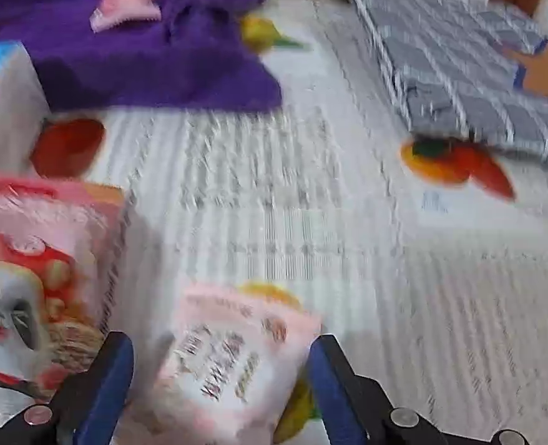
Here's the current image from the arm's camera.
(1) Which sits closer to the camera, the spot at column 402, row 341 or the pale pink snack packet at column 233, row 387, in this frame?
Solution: pale pink snack packet at column 233, row 387
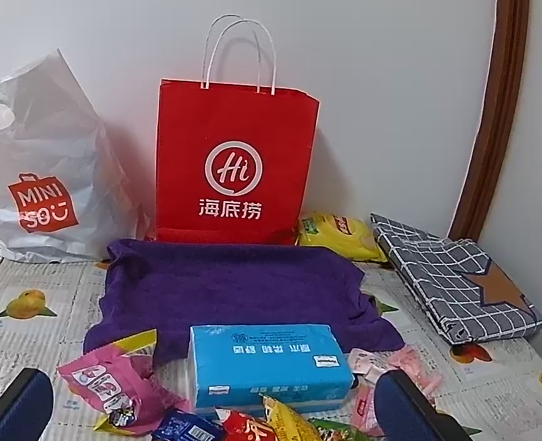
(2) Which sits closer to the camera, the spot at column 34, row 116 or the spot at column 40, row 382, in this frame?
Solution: spot at column 40, row 382
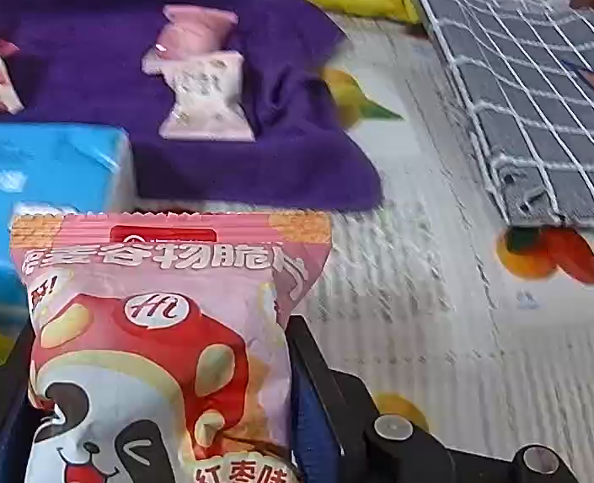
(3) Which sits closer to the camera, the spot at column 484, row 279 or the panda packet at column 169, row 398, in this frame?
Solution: panda packet at column 169, row 398
